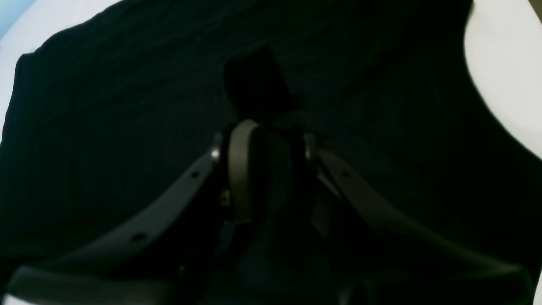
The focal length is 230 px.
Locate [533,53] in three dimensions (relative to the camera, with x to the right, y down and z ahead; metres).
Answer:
(0.193, -0.073, 0.166)

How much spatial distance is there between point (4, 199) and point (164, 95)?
0.254m

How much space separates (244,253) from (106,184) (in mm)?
176

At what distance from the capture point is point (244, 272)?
6.73 inches

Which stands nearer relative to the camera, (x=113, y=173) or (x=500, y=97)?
(x=500, y=97)

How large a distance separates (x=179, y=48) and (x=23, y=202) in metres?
0.264

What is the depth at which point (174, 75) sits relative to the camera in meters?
0.257

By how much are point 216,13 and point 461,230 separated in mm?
298

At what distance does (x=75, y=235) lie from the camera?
238 millimetres

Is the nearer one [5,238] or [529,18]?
[529,18]

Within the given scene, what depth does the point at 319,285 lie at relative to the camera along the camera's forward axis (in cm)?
15.5

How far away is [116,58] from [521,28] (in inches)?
16.38

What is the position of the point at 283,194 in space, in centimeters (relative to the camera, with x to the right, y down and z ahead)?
(0.9, 3.2, 17.9)

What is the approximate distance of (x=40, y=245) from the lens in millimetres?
245

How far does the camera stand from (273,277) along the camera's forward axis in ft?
0.536

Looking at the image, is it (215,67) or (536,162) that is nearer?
(536,162)

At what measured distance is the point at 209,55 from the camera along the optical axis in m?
0.249

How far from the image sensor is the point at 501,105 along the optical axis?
166 millimetres

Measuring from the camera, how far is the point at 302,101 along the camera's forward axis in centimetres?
19.4

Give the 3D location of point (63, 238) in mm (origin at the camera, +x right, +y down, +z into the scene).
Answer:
(-218, 90, 241)

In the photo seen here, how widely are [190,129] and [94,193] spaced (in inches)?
5.04
